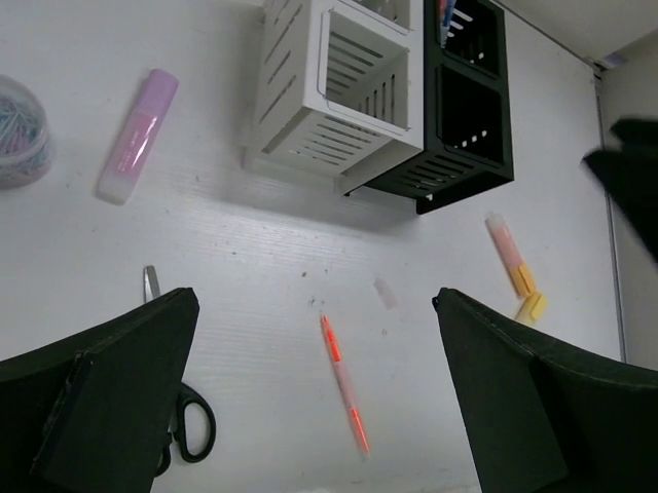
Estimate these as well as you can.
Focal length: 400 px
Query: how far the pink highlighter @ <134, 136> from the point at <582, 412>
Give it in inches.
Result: It's about 13.7 inches.
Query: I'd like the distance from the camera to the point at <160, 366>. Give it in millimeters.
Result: Looks like 119 millimeters.
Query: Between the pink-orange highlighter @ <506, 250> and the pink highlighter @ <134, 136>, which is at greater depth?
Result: The pink-orange highlighter is deeper.
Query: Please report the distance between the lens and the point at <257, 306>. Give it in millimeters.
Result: The depth is 362 millimeters.
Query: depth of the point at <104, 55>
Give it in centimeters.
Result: Maybe 33.5 centimeters.
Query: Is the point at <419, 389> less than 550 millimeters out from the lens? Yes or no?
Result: Yes
